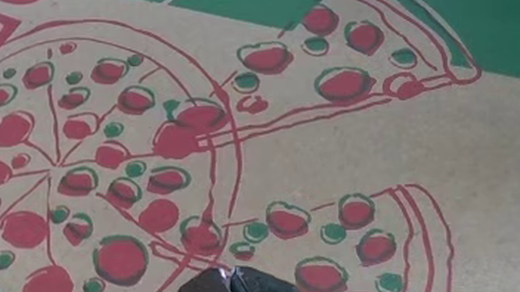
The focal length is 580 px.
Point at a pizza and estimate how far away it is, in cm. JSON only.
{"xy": [370, 257], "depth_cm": 10.6}
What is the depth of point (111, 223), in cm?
11.7
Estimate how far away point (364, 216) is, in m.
0.112
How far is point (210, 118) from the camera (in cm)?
13.0
